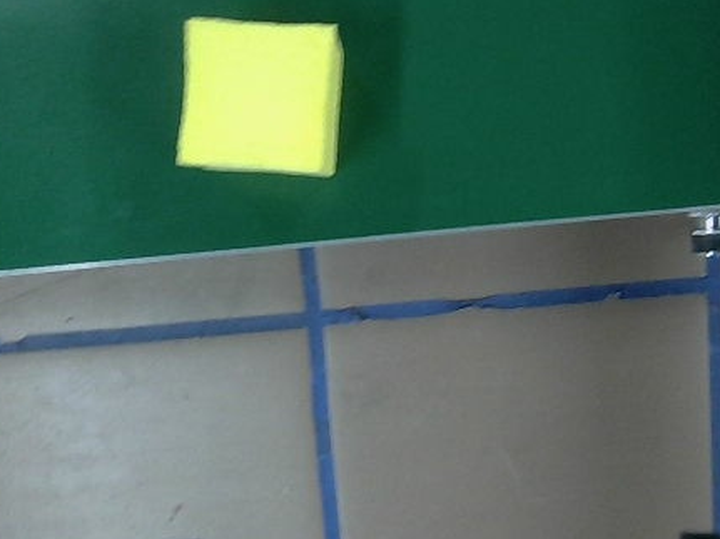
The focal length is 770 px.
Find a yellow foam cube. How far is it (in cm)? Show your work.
Pixel: (263, 90)
Edges: (184, 92), (339, 101)
Apparent size = sqrt((339 - 184)**2 + (101 - 92)**2) = 155 px
Real size ~ 7.3 cm
Depth = focal length * real size / apparent size = 770 * 7.3 / 155 = 36.3 cm
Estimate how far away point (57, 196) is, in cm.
37.8
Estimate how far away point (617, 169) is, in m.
0.373
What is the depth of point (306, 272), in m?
0.481
